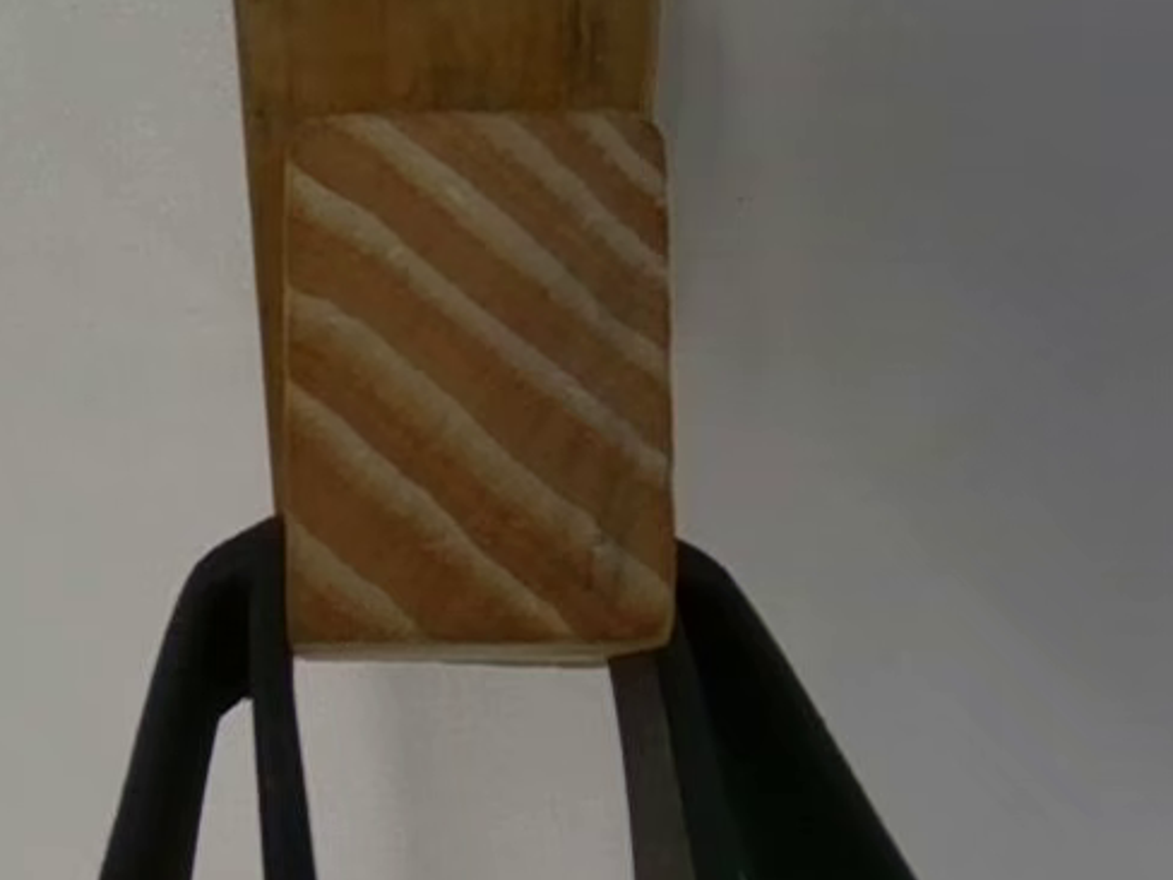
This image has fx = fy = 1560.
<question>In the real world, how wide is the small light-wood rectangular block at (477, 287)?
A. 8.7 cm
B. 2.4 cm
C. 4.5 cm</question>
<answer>B.</answer>
